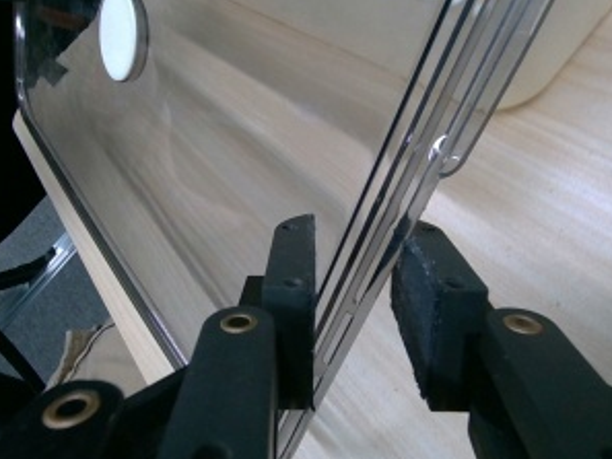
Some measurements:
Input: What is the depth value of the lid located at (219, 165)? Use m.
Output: 0.274
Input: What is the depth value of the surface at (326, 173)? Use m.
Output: 0.236
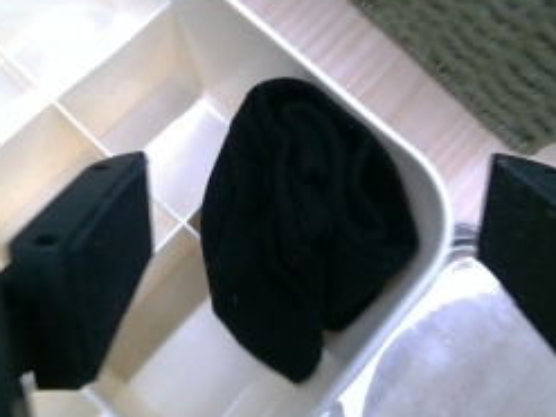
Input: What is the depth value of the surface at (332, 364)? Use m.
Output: 0.143
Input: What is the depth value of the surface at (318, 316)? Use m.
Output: 0.140
